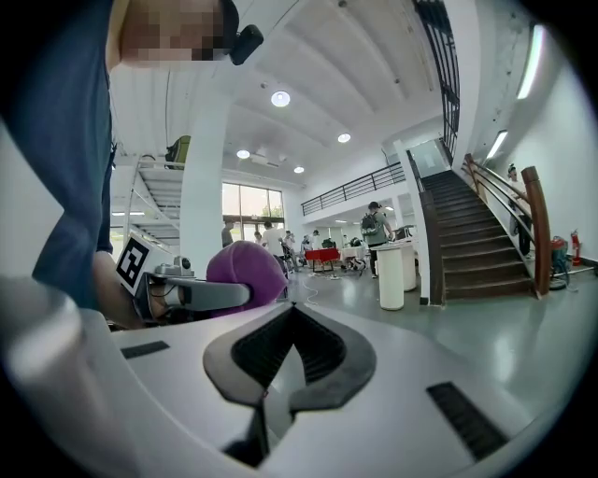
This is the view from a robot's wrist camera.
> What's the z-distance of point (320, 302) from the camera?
2.001m
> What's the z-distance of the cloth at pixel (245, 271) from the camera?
0.169m
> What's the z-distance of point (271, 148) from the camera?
5.690m
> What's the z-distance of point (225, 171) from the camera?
5.723m
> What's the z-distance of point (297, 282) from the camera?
3.494m
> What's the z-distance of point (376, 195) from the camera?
5.138m
